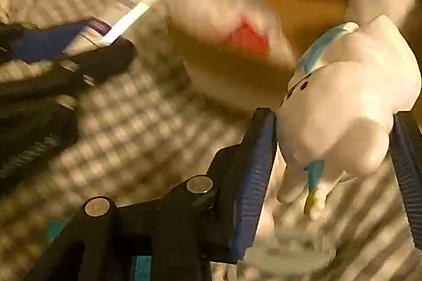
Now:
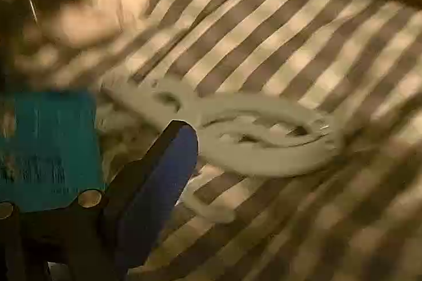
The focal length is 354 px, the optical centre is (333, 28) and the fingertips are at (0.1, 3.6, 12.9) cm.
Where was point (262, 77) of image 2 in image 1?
[282, 214]
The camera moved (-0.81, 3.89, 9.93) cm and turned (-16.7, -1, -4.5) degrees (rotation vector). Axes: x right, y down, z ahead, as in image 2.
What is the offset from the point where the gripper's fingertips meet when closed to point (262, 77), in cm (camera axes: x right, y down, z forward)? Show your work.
Match in image 1: (282, 214)
Lens distortion: too large to triangulate
Depth by eye ≈ 17.7 cm
Right of the camera = (x − centre x) × depth ÷ focal length = (262 − 333) × 17.7 ÷ 354 = -3.6 cm
Down from the camera = (y − centre y) × depth ÷ focal length = (77 − 28) × 17.7 ÷ 354 = 2.4 cm
Offset = (right, down, depth) − fingertips = (-3.6, 2.4, 17.7) − (0.1, 3.6, 12.9) = (-3.7, -1.2, 4.8) cm
Between the fingers? no
